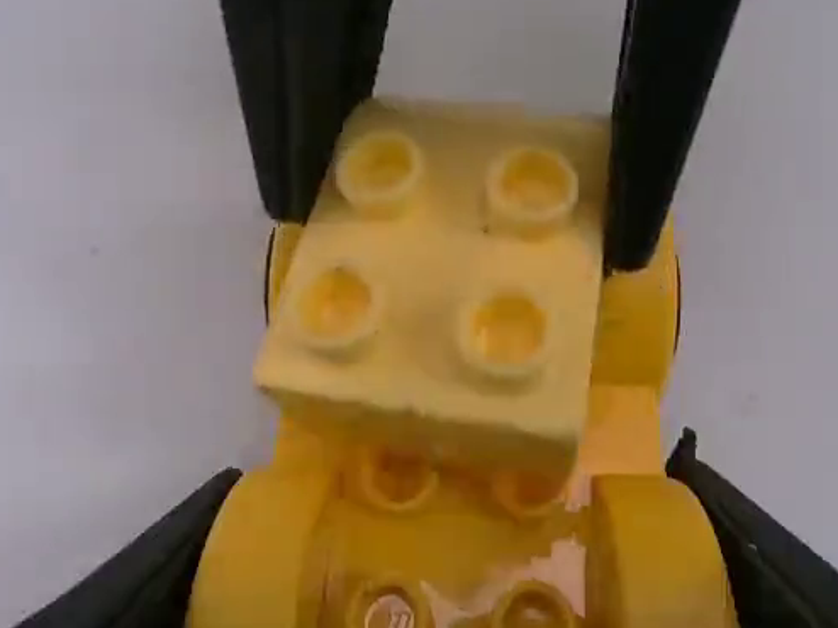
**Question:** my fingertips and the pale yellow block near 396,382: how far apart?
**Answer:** approx 33 millimeters

